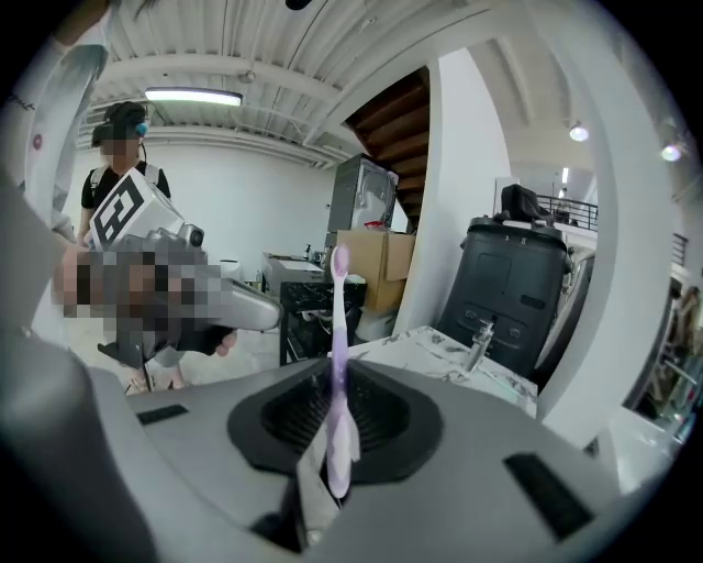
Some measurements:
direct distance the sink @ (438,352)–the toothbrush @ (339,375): 1.8 feet
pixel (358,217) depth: 5.2 feet
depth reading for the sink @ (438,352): 1.7 feet
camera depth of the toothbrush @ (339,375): 0.3 feet
